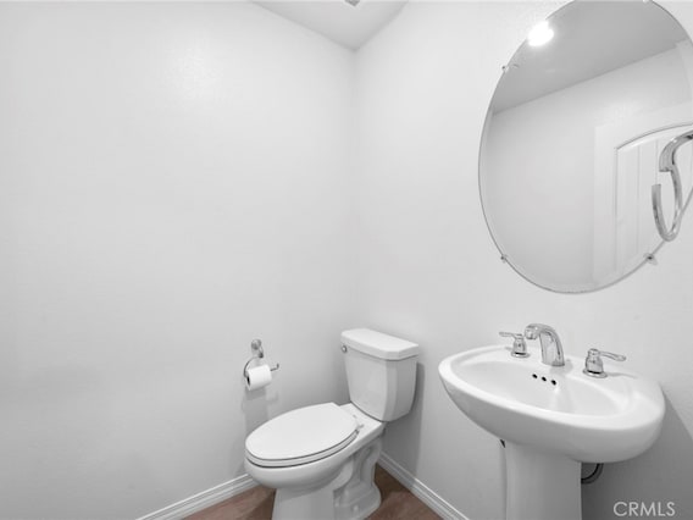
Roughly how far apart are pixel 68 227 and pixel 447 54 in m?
1.66

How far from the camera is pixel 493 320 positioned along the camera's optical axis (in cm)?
119

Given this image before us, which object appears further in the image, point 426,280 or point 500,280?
point 426,280

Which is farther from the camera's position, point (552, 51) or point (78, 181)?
point (78, 181)

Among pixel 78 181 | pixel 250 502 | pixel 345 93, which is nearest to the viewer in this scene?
pixel 78 181

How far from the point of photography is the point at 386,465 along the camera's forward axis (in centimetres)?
171

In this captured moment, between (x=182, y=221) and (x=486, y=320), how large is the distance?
4.43ft

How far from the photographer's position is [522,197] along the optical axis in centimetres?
112

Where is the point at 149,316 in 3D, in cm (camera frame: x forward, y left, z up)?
(137, 82, -24)

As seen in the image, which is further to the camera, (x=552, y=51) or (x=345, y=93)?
(x=345, y=93)

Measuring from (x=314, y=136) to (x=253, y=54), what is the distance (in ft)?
1.55

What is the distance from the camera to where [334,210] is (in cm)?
187

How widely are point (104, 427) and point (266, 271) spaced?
0.88 m

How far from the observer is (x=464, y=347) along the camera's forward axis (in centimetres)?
130

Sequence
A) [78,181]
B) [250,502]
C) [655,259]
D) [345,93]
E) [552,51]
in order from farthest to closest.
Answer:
[345,93]
[250,502]
[78,181]
[552,51]
[655,259]

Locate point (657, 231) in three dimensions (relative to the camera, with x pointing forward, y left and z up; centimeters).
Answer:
(82, -83, 8)

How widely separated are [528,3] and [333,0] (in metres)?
0.93

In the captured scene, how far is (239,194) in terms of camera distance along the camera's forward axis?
5.15 feet

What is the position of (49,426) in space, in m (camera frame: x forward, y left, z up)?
(1.21, 1.08, -0.61)

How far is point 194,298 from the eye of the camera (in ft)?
4.81

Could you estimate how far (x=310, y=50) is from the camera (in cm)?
178

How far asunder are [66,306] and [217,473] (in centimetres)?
97

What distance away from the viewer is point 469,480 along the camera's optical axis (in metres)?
1.27
